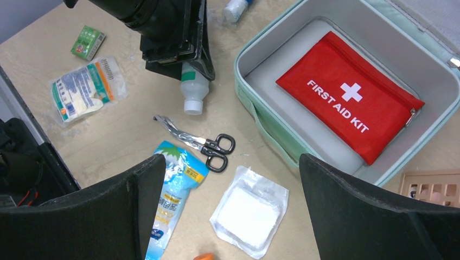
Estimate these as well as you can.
<question>Give me a length estimate for the pouch at (363, 105).</question>
<answer>0.185m</answer>
<question>Based on this photo, what's the distance between the kit at (347, 73) and the pouch at (363, 105)?</question>
<answer>0.059m</answer>
